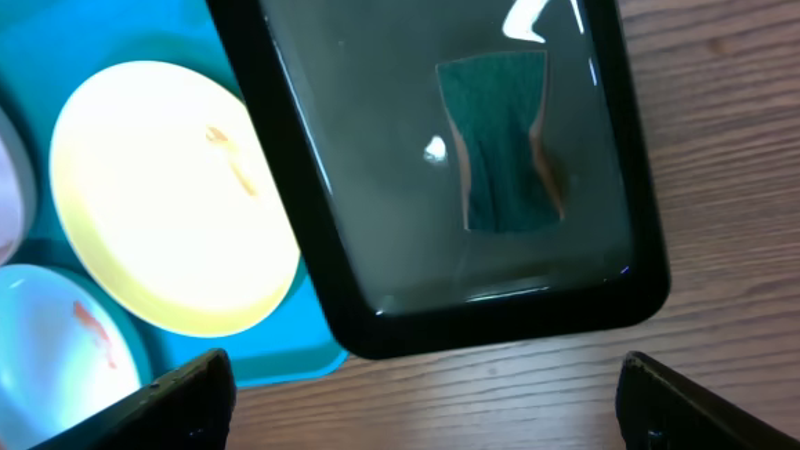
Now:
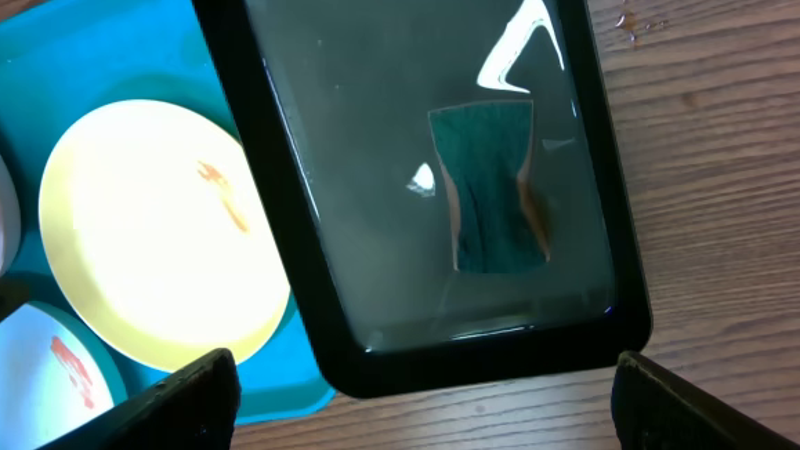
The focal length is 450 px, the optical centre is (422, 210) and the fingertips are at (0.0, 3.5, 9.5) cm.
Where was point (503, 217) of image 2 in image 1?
[515, 174]
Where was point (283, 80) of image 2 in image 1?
[287, 37]
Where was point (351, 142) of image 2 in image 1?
[358, 101]
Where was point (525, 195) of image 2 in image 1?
[538, 151]
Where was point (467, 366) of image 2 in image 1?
[480, 327]
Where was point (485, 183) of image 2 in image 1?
[495, 139]
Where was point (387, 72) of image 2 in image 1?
[394, 25]
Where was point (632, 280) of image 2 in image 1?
[649, 240]
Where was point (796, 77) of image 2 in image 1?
out of view
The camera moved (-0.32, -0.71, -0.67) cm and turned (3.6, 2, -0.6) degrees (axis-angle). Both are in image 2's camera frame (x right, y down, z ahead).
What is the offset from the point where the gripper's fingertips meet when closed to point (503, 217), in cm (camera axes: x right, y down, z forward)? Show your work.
Same point in image 1: (515, 174)
Lens distortion: small
Without the rotation = (515, 174) rotated by (-3.6, -2, 0.6) degrees = (499, 203)
Parallax in y = 203 - 217 = -14 px
Pixels from centre = 203 - 210 = -7 px
Depth = (focal length * move down - pixels from centre * move ahead) / parallax = (450 * (-0.71) - (-7) * (-0.67)) / (-14) = (-319.5 - 4.69) / (-14) = -324.19 / (-14) = 23.2 cm
Right of the camera = (x - centre x) * depth / focal length = (503 - 422) * 23.2 / 450 = 4.2 cm
Down from the camera = (y - centre y) * depth / focal length = (217 - 210) * 23.2 / 450 = 0.4 cm
Offset = (right, down, depth) - fingertips = (4.2, 0.4, 23.2) - (0.0, 3.5, 9.5) = (4.2, -3.1, 13.7) cm
Between the fingers? no
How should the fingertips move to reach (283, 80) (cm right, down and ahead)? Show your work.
Same point in image 1: (287, 37)
Lens distortion: small, but the parallax is too slight for a reliable depth
Depth ~ 27.0 cm
Right of the camera = (x - centre x) * depth / focal length = (283 - 422) * 27.0 / 450 = -8.3 cm
Down from the camera = (y - centre y) * depth / focal length = (80 - 210) * 27.0 / 450 = -7.8 cm
Offset = (right, down, depth) - fingertips = (-8.3, -7.8, 27.0) - (0.0, 3.5, 9.5) = (-8.3, -11.3, 17.5) cm
Between the fingers? no
